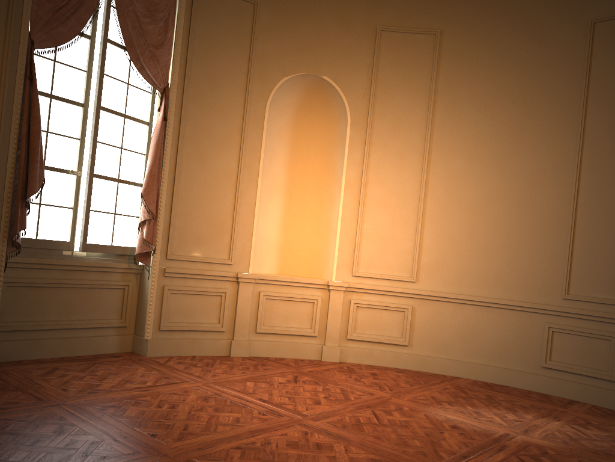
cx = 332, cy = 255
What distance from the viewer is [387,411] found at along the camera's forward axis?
4.13 meters

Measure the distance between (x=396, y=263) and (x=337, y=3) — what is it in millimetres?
2976

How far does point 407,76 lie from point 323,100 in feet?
3.27

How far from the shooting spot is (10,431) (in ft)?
9.78

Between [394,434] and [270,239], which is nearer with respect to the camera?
[394,434]

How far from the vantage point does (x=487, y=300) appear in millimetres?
5659

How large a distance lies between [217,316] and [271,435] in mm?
2479

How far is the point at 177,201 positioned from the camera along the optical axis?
5.34 meters

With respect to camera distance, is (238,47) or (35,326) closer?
(35,326)

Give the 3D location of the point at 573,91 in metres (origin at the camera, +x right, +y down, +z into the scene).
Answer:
(2.45, -1.66, 5.40)

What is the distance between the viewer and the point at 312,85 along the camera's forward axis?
6.10 m

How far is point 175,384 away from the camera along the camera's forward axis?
4.32m

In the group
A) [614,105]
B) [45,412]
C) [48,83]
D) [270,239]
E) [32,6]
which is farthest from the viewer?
[270,239]

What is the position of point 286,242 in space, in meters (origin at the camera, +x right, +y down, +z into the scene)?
(-0.54, -0.15, 6.31)

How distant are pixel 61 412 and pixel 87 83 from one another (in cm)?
300

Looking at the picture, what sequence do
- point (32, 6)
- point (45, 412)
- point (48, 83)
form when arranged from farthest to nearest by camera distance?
point (48, 83) → point (32, 6) → point (45, 412)

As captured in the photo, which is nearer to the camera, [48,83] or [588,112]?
[48,83]

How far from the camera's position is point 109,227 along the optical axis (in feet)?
16.6

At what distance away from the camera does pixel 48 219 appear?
15.4ft

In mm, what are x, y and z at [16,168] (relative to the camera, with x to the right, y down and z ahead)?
(-2554, -702, 4310)

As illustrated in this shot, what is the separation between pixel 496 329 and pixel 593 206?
5.17 feet

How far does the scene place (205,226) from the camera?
551cm

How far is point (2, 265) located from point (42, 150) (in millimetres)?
966
